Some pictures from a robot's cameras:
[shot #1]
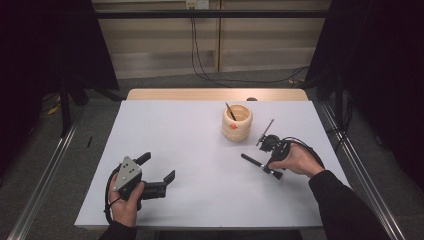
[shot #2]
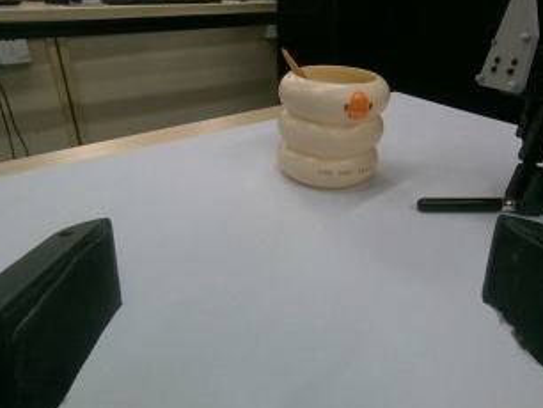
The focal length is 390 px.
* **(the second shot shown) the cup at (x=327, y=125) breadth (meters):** 0.096
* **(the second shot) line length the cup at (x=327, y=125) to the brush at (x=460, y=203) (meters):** 0.138
